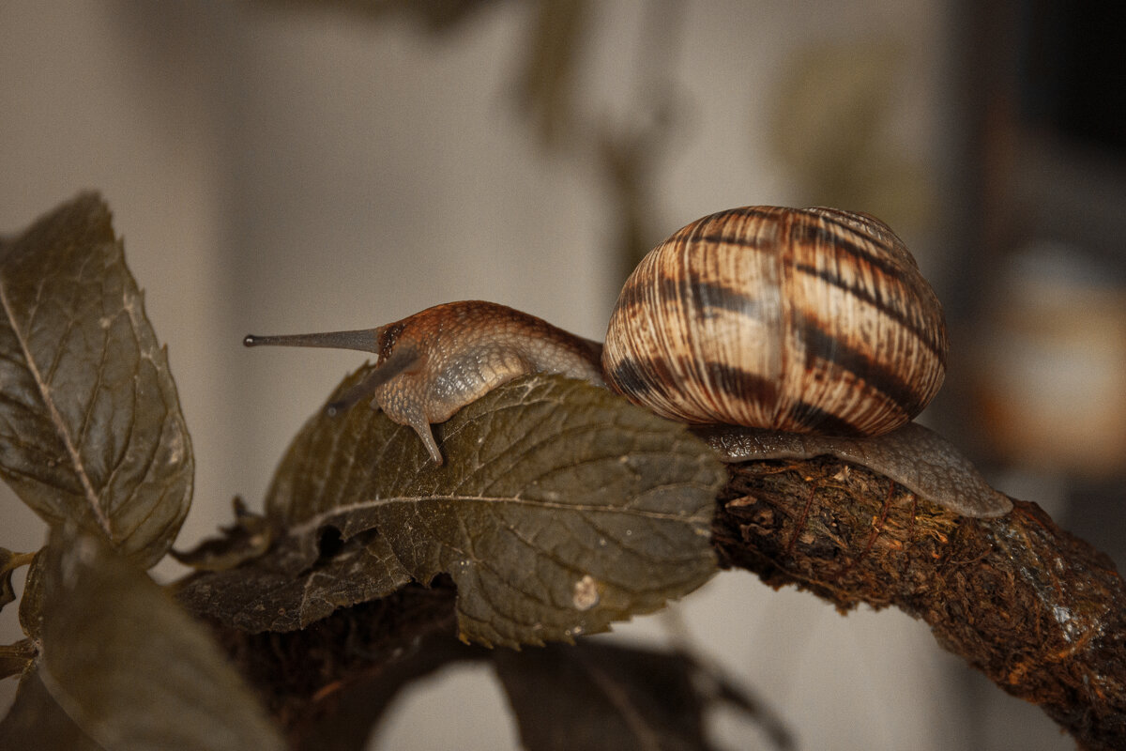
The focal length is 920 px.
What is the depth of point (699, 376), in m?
0.10
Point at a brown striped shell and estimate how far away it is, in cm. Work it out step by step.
Location: (778, 325)
Edge pixels: (613, 321), (944, 328)
Span in the image = √((944 − 613)² + (328 − 321)²) = 331 px
Actual span ≈ 3.5 cm
Distance from the camera = focal length × actual span ÷ span in the image = 920 × 3.5 ÷ 331 = 9.7 cm
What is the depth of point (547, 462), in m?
0.08
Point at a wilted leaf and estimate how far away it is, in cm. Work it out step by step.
Location: (517, 504)
Edge pixels: (277, 481), (706, 525)
Span in the image = √((706 − 277)² + (525 − 481)²) = 431 px
Actual span ≈ 4.0 cm
Distance from the camera = focal length × actual span ÷ span in the image = 920 × 4.0 ÷ 431 = 8.5 cm
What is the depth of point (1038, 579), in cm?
9.2
